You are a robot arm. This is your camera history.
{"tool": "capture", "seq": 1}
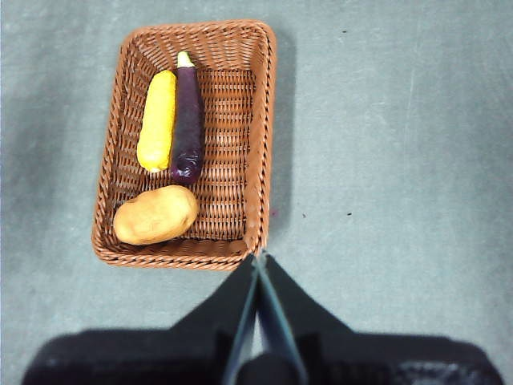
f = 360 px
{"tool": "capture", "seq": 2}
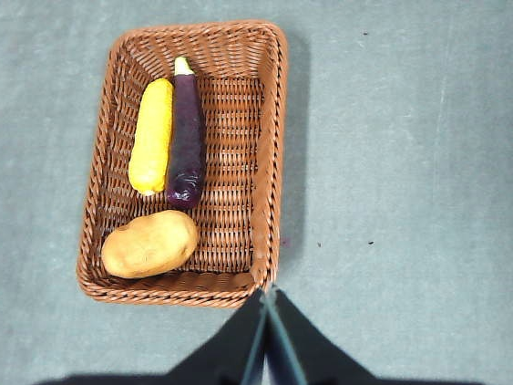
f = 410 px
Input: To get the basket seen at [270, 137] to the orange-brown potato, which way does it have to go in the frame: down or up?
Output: Down.
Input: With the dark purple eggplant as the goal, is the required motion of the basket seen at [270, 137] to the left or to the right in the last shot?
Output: Left.
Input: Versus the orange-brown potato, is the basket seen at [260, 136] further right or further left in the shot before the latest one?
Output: Right.
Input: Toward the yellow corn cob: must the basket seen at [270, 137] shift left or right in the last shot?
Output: Left.
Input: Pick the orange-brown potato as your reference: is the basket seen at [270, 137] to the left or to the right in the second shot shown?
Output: Right.
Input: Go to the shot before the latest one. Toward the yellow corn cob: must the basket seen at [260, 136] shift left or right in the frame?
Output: Left.
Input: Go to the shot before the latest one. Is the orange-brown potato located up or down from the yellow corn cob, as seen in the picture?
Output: Down.
